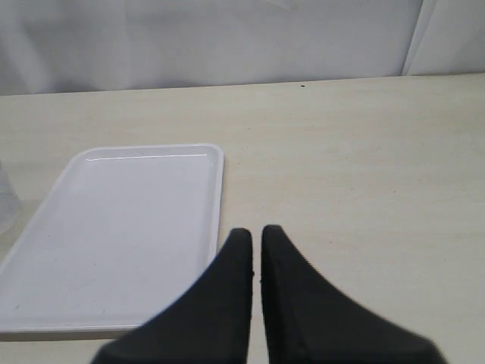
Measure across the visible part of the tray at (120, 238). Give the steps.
True size ≈ 20.1 cm
Opposite edges: (17, 240), (216, 236)
Size in pixels = √((216 − 17)² + (240 − 236)²) = 199 px
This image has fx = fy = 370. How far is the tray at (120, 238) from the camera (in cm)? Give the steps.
Distance = focal length × true size ÷ size in pixels = 370 × 20.1 ÷ 199 = 37.4 cm
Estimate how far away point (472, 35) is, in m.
0.632
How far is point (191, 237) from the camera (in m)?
0.378
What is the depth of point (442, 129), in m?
0.529
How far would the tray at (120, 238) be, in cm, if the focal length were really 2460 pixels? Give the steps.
Distance = focal length × true size ÷ size in pixels = 2460 × 20.1 ÷ 199 = 248.5 cm
